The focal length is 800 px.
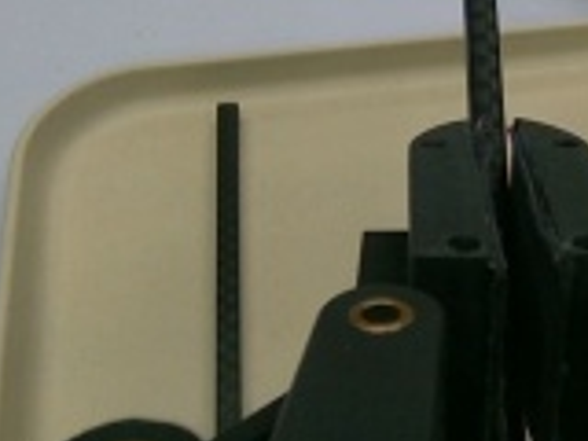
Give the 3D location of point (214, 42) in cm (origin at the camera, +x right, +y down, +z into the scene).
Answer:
(-2.5, -5.8, 26.1)

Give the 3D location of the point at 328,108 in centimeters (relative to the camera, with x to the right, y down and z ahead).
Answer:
(1.1, -3.3, 23.6)

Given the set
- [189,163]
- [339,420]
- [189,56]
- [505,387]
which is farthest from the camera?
[189,56]

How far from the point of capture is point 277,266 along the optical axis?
202 mm

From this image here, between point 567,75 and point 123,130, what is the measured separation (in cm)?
13.7

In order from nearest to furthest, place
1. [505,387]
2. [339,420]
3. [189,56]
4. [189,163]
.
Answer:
[339,420] < [505,387] < [189,163] < [189,56]

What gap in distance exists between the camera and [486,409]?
0.262 ft

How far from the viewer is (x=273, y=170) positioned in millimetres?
222

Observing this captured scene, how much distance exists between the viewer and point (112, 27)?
0.871 feet

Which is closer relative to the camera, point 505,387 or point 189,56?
point 505,387

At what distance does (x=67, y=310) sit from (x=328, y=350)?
0.140m

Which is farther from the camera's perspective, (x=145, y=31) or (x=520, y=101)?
(x=145, y=31)

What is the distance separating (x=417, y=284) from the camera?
3.04 inches

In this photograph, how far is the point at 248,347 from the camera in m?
0.189

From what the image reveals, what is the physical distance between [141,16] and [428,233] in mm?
212

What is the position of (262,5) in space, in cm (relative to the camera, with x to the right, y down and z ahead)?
(-1.0, -7.4, 27.3)

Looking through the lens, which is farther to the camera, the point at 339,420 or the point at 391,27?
the point at 391,27

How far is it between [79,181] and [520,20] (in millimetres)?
155

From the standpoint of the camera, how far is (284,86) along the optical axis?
239 mm

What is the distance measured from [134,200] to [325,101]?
0.206 feet

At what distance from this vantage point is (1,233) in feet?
0.643

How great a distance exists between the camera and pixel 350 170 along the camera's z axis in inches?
8.71
